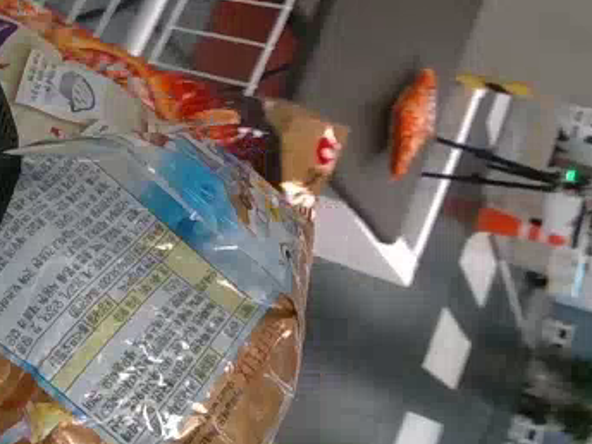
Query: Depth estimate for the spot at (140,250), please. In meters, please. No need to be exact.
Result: Approx. 0.18m
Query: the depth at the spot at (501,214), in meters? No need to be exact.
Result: Approx. 6.04m
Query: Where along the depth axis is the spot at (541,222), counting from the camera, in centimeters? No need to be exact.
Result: Approx. 597cm
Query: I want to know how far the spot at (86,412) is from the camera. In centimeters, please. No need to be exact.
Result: Approx. 16cm
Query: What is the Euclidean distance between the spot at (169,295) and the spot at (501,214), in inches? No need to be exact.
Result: Approx. 241in
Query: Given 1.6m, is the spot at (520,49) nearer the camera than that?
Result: No
